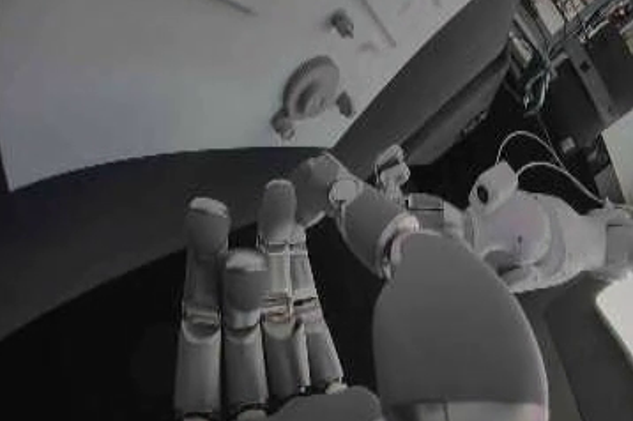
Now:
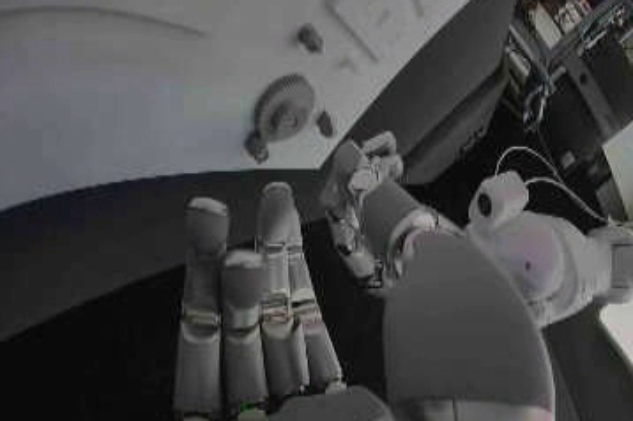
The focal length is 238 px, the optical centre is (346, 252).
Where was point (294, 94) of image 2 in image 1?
[322, 75]
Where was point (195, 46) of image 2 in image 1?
[240, 24]
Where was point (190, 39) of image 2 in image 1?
[236, 17]
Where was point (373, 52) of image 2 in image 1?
[393, 37]
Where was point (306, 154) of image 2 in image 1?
[326, 133]
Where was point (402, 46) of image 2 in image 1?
[418, 33]
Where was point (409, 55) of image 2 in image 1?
[423, 41]
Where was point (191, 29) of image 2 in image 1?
[239, 7]
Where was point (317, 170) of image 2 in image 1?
[331, 149]
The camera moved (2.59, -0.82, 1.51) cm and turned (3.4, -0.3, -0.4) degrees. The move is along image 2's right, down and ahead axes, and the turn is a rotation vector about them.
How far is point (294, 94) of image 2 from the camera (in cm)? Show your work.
In image 1: (322, 75)
Lens distortion: too large to triangulate
Estimated depth ≈ 18.6 cm
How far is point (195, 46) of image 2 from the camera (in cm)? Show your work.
In image 1: (240, 24)
Lens distortion: too large to triangulate
Estimated depth ≈ 10.5 cm
